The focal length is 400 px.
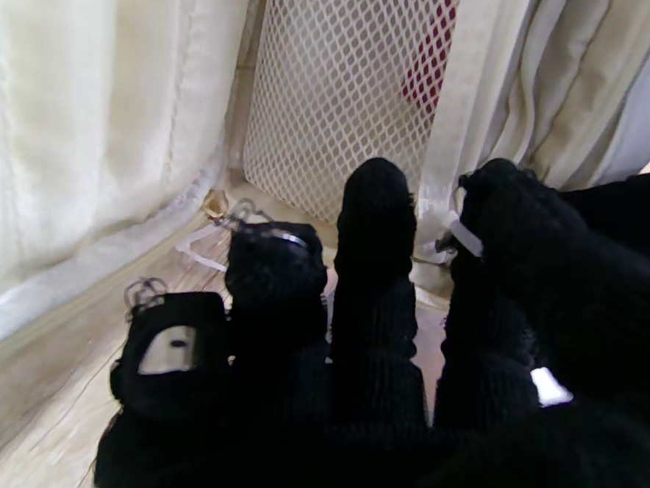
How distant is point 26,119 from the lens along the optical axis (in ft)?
0.343

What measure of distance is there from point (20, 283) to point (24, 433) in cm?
7.9

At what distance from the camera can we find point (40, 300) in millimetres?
143

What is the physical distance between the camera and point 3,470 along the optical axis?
168mm

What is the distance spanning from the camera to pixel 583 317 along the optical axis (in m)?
0.059

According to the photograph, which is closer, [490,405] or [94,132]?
[490,405]

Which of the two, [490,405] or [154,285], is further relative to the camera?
[154,285]

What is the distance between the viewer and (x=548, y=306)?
0.212ft

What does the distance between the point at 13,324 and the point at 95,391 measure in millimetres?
77

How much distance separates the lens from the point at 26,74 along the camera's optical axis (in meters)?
0.098

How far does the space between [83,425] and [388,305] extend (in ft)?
0.601

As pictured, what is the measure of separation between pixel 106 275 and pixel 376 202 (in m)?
0.123

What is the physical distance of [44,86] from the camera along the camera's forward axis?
10.3cm

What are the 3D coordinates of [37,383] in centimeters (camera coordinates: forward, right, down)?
(16.1, -11.2, 5.4)

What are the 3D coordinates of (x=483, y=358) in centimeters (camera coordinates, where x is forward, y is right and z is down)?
(10.2, 4.1, 3.0)

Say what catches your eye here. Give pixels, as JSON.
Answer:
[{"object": "white diamond mesh pocket", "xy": [340, 104]}]

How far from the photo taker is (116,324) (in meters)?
0.190

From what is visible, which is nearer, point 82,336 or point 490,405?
point 490,405
